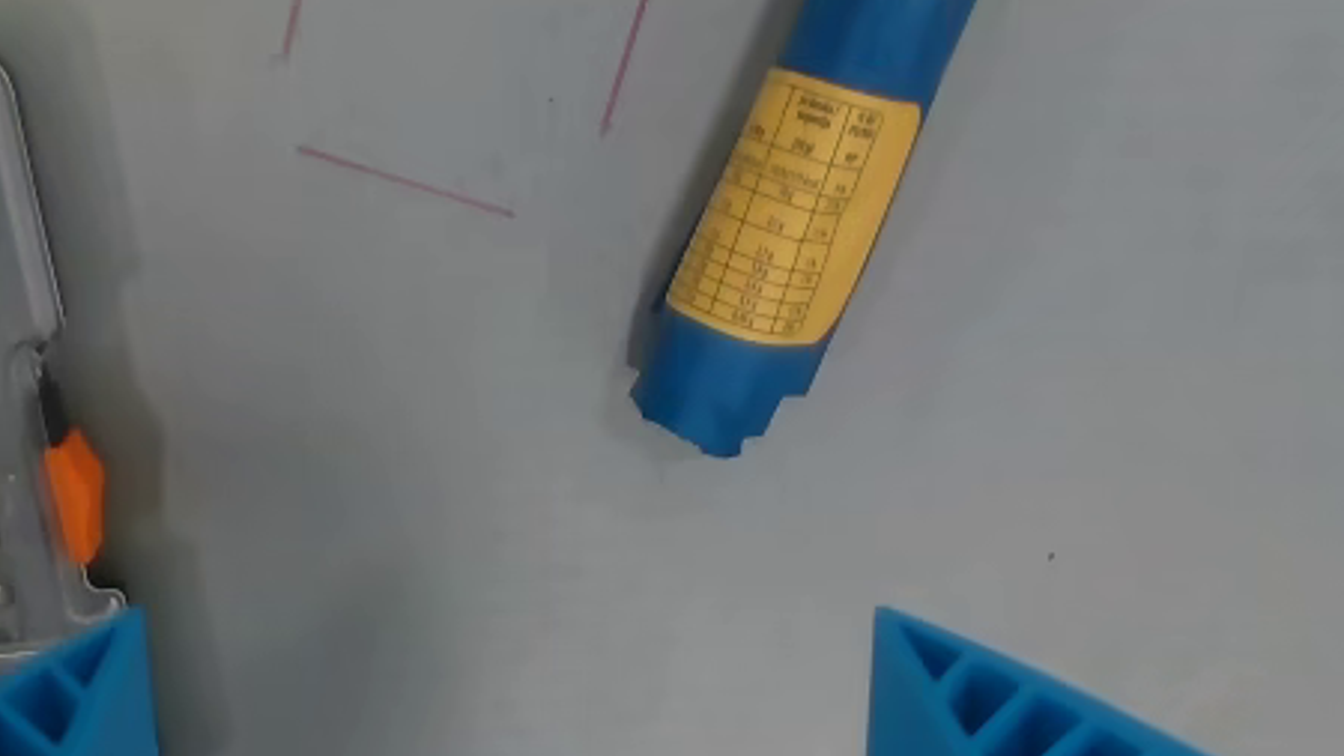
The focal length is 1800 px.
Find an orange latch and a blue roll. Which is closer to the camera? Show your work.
Orange latch: pixel (73, 494), depth ≈ 38.0 cm
Blue roll: pixel (807, 195), depth ≈ 33.5 cm
Compare the depths: 33.5 < 38.0
Closer to the camera: blue roll
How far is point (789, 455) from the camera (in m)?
0.39
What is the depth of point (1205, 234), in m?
0.37
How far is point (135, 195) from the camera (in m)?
0.37
